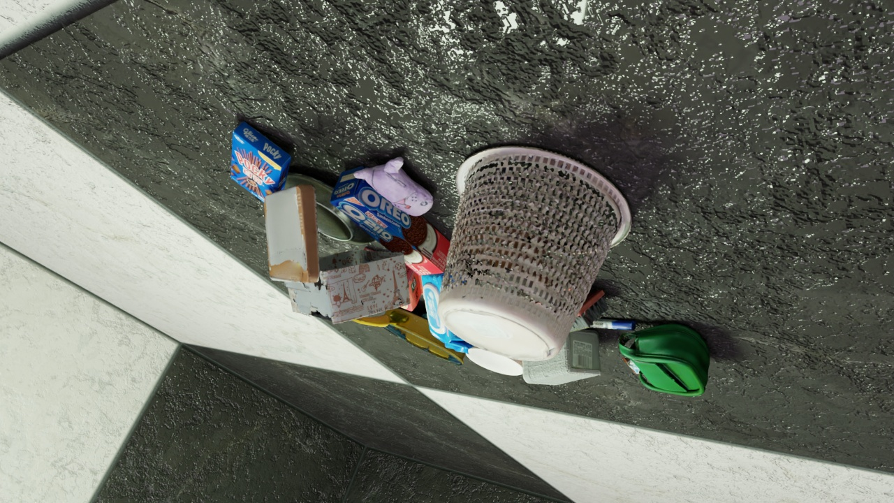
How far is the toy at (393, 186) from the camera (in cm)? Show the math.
Edges: (366, 167), (427, 212)
Physical size ≈ 10.2 cm
Size in the image = √((427 − 366)² + (212 − 167)²) = 76 px
Focal length ≈ 640 px
Depth = focal length × physical size / size in the image = 640 × 10.2 / 76 = 85.9 cm
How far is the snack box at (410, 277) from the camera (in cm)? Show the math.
Edges: (371, 244), (413, 311)
Physical size ≈ 14.4 cm
Size in the image = √((413 − 371)² + (311 − 244)²) = 79 px
Depth = focal length × physical size / size in the image = 640 × 14.4 / 79 = 116.7 cm
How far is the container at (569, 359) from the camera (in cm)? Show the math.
Edges: (523, 369), (599, 350)
Physical size ≈ 13.6 cm
Size in the image = √((599 − 523)² + (369 − 350)²) = 78 px
Depth = focal length × physical size / size in the image = 640 × 13.6 / 78 = 111.6 cm
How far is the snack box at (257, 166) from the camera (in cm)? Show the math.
Edges: (231, 139), (285, 179)
Physical size ≈ 10.2 cm
Size in the image = √((285 − 231)² + (179 − 139)²) = 67 px
Depth = focal length × physical size / size in the image = 640 × 10.2 / 67 = 97.4 cm
